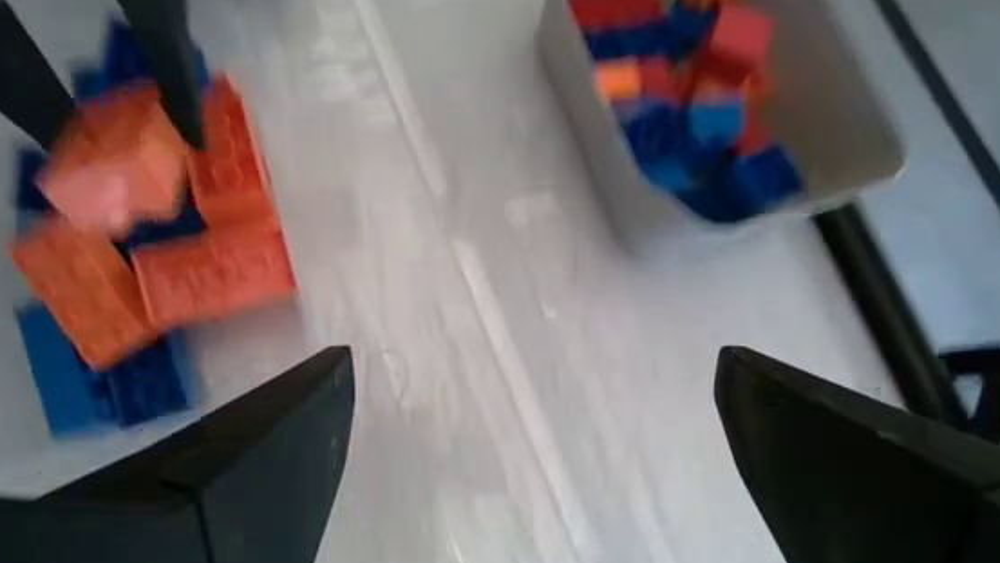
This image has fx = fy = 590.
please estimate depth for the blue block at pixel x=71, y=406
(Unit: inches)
Somewhere near 10.3 inches.
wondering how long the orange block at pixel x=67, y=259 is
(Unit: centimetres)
That's around 6.7 centimetres.
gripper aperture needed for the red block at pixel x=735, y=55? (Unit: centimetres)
3.2 centimetres
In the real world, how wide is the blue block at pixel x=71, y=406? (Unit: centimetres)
Roughly 2.2 centimetres.
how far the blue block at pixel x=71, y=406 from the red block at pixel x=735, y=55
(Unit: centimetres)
About 37.7 centimetres apart.
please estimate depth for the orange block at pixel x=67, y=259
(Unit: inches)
Maybe 9.9 inches.
